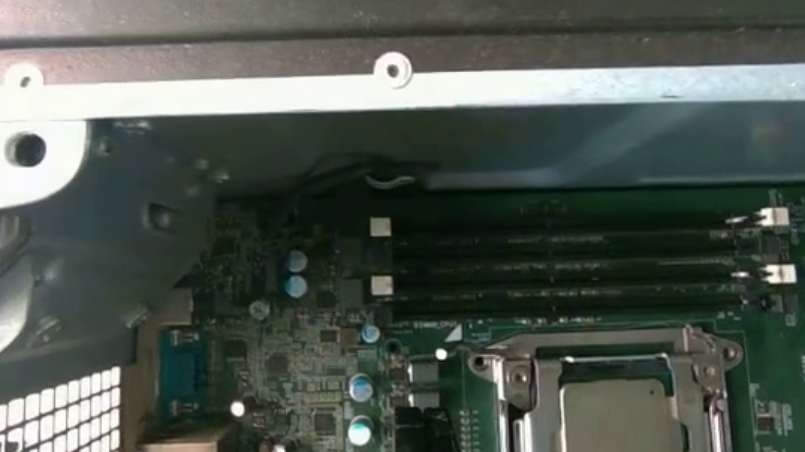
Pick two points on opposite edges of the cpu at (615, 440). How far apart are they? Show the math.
True size ~ 4.4 cm
Edges: (563, 440), (683, 440)
Apparent size = 683 - 563 = 120 px
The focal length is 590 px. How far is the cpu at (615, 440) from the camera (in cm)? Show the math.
Depth = focal length * true size / apparent size = 590 * 4.4 / 120 = 21.6 cm
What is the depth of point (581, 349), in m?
0.218
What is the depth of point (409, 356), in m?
0.219
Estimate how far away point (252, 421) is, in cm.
21.6
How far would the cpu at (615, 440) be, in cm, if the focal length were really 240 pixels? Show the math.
Depth = focal length * true size / apparent size = 240 * 4.4 / 120 = 8.8 cm
